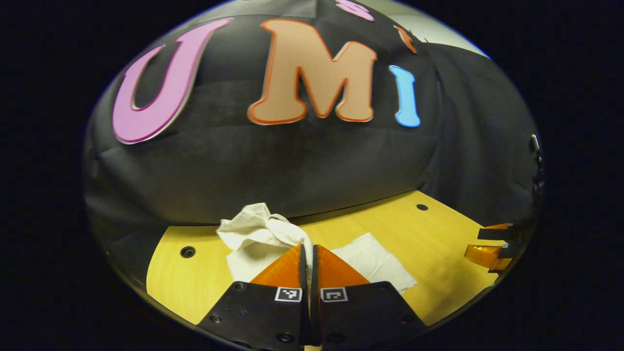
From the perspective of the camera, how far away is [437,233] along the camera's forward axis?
325mm

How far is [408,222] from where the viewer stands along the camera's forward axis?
404mm

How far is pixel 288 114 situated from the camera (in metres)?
0.256

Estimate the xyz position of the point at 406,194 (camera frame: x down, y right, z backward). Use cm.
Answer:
(7.7, 39.6, -56.7)

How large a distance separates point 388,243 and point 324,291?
35.1cm

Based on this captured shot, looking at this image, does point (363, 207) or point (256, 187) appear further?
point (363, 207)

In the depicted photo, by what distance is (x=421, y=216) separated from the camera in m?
0.416

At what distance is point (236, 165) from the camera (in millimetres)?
275

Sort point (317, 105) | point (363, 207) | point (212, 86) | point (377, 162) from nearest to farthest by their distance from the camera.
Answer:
1. point (212, 86)
2. point (317, 105)
3. point (377, 162)
4. point (363, 207)

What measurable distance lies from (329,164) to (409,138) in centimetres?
27.2

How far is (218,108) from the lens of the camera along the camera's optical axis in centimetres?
20.3

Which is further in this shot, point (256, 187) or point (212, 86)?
point (256, 187)

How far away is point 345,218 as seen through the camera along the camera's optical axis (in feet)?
1.511

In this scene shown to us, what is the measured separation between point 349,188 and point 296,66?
1.174ft

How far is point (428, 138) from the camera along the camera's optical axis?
42.0cm

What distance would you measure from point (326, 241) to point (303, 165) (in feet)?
0.748

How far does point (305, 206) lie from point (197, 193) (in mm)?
272

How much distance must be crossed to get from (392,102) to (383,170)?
8.69 inches

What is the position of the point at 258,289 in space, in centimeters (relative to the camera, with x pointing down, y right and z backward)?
(6.9, -3.0, -6.1)

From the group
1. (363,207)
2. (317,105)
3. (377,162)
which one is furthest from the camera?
(363,207)

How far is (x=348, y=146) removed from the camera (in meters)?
0.340

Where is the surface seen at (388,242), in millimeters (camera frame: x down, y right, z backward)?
(187, 198, -340)

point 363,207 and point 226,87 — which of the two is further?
point 363,207
